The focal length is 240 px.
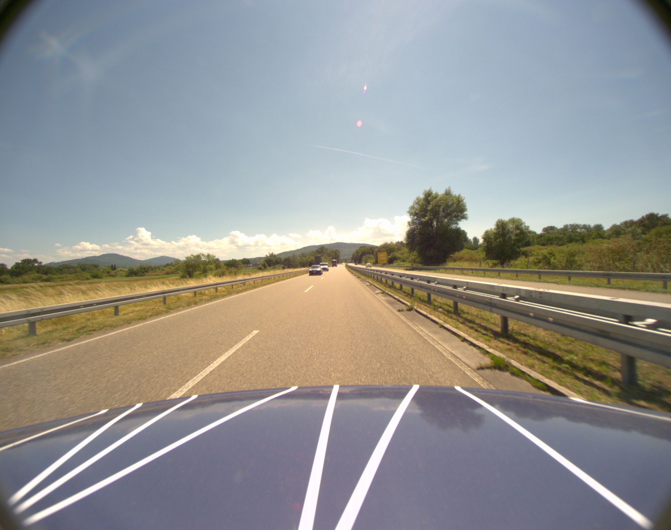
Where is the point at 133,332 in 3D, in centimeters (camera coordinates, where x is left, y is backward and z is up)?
(554, -643, -176)

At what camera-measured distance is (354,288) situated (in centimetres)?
1573

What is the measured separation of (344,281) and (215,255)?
3897 cm

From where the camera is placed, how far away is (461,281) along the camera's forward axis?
1916 cm

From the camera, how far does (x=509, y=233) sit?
4886 centimetres

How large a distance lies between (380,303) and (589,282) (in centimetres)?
1366

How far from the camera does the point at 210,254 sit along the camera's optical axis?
4942 centimetres

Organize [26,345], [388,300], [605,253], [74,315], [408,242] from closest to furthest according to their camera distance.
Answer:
[26,345]
[74,315]
[388,300]
[605,253]
[408,242]

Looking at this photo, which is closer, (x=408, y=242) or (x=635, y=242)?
(x=635, y=242)

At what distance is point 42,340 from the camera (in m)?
5.48

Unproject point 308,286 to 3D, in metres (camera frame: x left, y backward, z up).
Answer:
(2.16, -18.08, -1.43)

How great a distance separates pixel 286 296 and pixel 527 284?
1545 centimetres

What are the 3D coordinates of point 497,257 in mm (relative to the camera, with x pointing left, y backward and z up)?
(-35511, -52189, 2148)

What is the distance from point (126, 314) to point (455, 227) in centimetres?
4573

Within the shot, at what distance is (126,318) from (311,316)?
6.03 m

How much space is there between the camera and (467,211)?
41.5 metres

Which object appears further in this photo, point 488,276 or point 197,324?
point 488,276

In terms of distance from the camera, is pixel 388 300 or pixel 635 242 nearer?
pixel 388 300

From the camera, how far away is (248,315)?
807 cm

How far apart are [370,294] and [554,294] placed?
8399 mm

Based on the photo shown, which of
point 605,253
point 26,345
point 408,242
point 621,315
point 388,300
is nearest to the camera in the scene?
point 26,345

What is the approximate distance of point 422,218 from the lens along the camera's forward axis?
43218 mm

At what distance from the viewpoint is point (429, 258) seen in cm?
4202
